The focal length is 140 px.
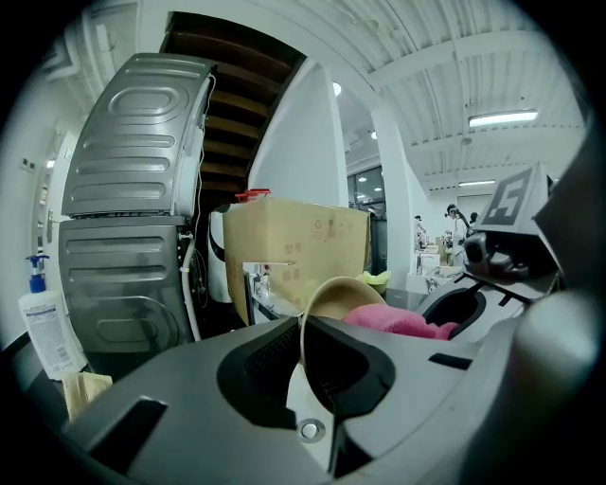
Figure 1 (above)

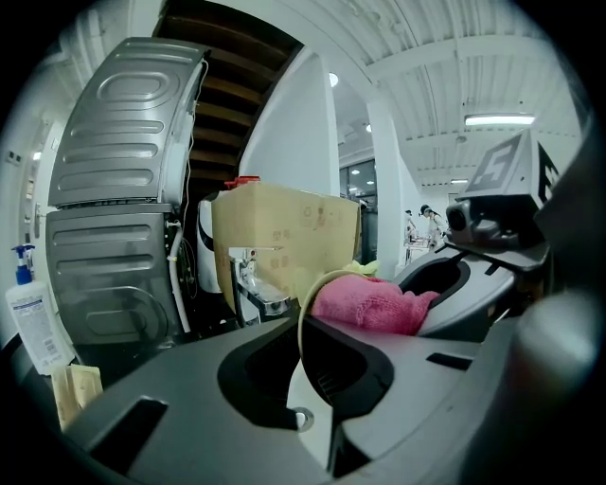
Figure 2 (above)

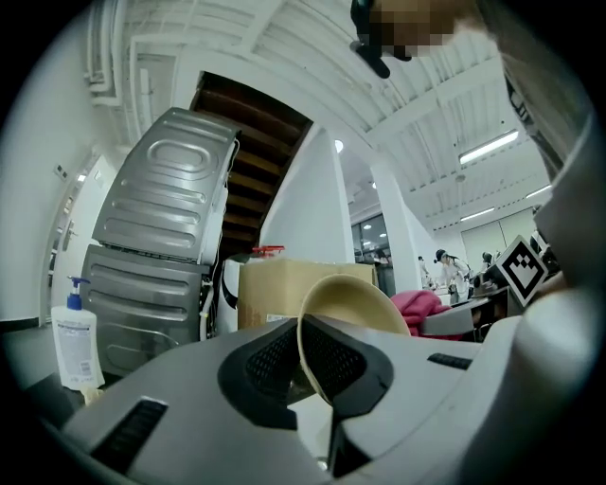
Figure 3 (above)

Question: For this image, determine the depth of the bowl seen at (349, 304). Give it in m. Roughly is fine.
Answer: 0.14 metres

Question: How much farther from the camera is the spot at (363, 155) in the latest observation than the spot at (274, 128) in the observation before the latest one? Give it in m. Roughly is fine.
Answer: 0.39 metres

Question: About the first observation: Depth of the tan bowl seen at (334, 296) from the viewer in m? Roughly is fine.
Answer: 0.14 metres

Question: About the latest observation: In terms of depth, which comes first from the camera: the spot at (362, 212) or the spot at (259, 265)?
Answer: the spot at (259, 265)

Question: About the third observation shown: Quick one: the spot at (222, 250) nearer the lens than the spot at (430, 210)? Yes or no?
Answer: yes

